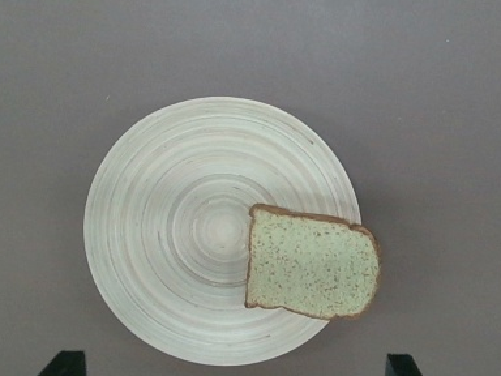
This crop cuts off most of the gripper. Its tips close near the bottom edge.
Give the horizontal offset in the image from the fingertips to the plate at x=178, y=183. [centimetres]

left: 9.1 cm

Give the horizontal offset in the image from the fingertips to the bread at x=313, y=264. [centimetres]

right: 5.5 cm

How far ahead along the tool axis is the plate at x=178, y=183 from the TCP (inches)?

roughly 15.5 in

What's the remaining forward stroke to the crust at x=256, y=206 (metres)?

roughly 0.386 m

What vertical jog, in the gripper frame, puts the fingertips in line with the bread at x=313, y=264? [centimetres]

down: 6.6 cm

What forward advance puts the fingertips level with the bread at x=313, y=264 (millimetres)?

roughly 363 mm

